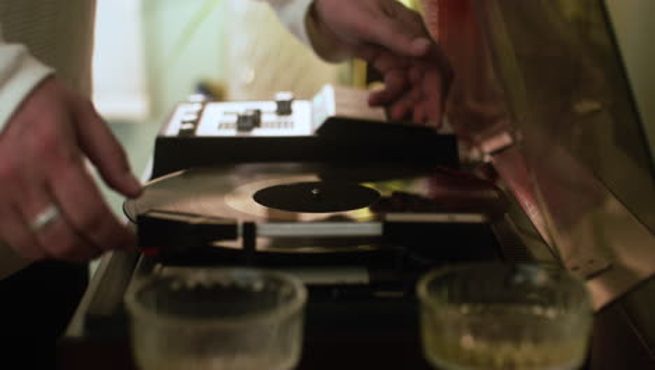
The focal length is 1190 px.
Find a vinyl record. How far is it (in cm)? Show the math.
Location: (310, 196)
Edges: (125, 205), (494, 196)
Size in pixels = sqrt((494 - 125)^2 + (205 - 196)^2) = 369 px
Physical size ≈ 30.0 cm
Depth = focal length * physical size / size in pixels = 1190 * 30.0 / 369 = 96.7 cm
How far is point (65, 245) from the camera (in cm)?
79.3
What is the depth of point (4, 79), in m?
0.811
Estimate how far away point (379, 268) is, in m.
0.869
